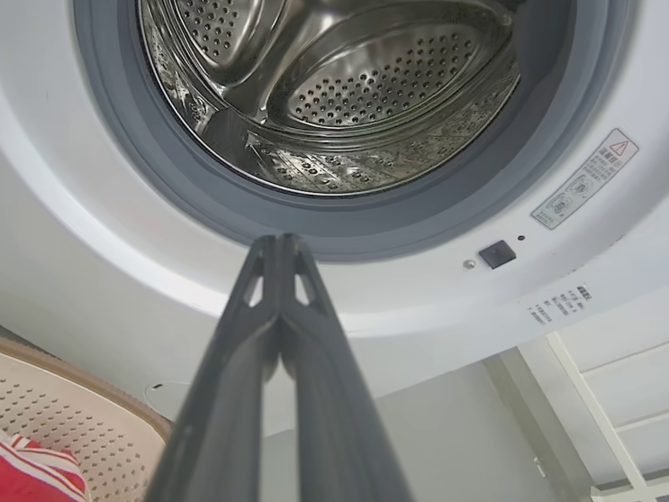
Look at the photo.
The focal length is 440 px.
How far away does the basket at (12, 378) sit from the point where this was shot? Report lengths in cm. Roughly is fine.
37 cm.
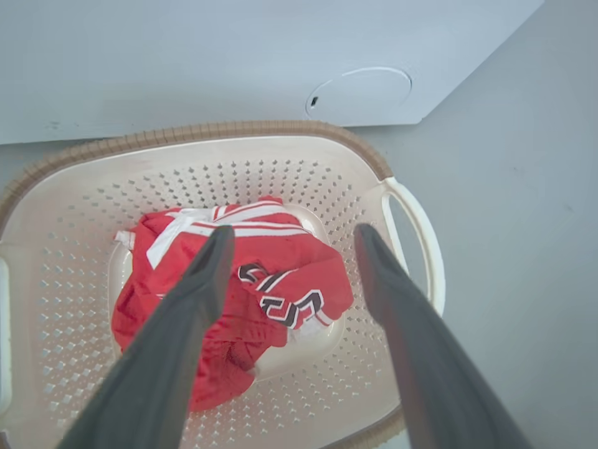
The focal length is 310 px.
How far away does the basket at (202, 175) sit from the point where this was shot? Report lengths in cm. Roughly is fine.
28 cm.
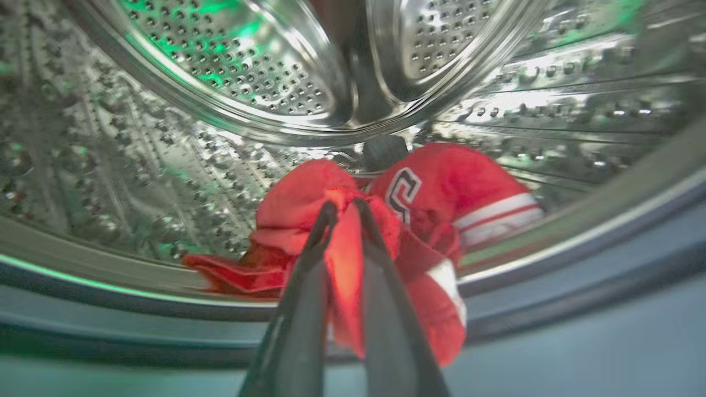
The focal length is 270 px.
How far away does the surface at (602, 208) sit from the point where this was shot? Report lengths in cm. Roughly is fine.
14 cm.
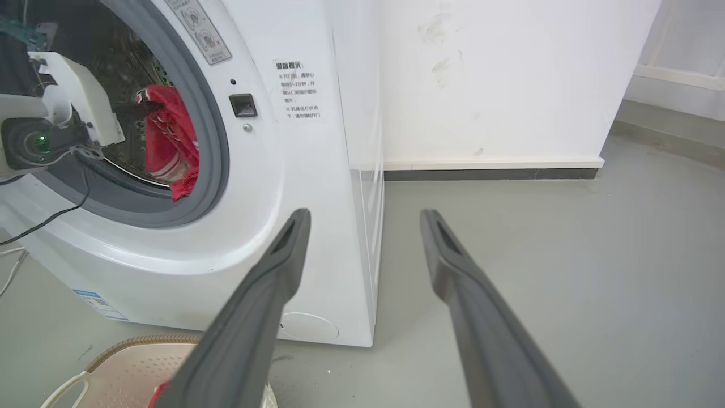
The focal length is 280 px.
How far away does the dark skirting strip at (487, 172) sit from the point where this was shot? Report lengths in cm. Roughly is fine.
91 cm.
